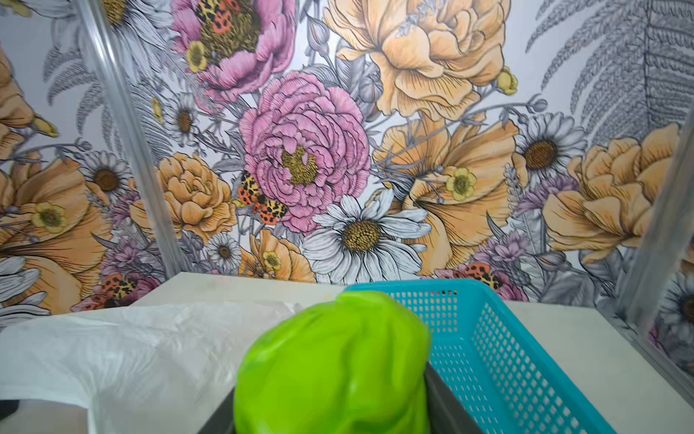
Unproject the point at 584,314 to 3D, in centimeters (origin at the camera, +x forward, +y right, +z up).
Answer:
(51.9, 49.6, -19.0)

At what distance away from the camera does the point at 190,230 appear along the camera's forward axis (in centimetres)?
75.5

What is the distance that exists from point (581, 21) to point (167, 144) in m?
0.92

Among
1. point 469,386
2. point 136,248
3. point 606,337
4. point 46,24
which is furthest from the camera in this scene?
point 136,248

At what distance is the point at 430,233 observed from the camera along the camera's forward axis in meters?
0.59

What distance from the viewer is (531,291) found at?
56.7cm

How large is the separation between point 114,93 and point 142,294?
0.51 m

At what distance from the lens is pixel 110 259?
2.052ft

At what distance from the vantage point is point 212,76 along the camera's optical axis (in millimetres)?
598

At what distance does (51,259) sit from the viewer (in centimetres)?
51.8

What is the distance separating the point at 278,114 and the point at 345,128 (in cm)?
16.5

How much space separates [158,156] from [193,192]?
0.431 ft

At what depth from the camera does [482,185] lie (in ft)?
1.74

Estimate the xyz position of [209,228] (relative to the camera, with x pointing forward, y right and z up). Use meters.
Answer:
(0.738, -0.420, -0.033)

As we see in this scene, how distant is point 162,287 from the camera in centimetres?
67.8

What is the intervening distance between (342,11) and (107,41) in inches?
23.39

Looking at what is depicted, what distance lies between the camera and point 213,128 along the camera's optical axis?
63.8 centimetres

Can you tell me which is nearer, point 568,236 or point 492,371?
point 492,371

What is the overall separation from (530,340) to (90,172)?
0.94 m

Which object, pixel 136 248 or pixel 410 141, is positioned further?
pixel 136 248

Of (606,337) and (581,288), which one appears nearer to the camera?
(606,337)

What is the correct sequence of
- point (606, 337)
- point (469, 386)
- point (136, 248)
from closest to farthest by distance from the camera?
point (469, 386), point (606, 337), point (136, 248)

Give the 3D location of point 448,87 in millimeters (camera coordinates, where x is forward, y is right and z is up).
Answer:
(494, 196, 233)
